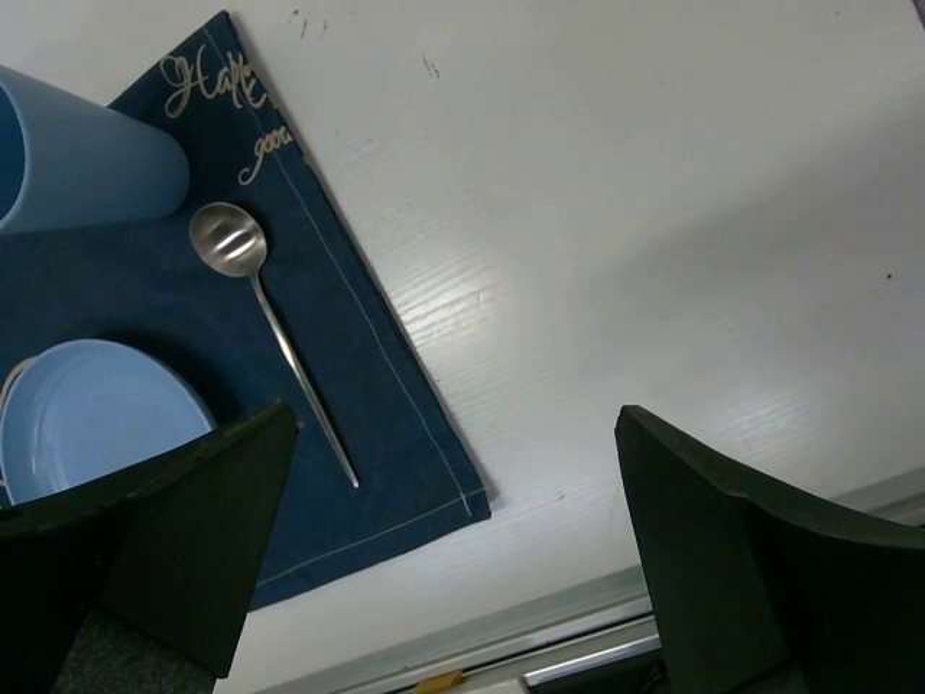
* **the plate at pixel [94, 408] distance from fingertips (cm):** 40.5
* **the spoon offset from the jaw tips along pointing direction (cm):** 20.6
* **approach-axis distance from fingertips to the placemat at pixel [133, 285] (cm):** 21.0
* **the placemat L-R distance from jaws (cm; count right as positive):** -24.2
